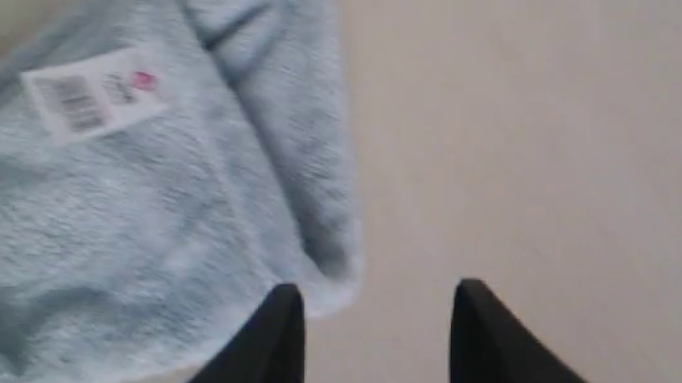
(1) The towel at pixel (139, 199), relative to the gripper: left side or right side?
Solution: Should be left.
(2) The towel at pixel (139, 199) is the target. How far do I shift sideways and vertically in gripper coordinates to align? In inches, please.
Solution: You'd move 3.4 inches to the left and 0.9 inches down.
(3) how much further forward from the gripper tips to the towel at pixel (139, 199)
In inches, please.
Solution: Approximately 4.3 inches.
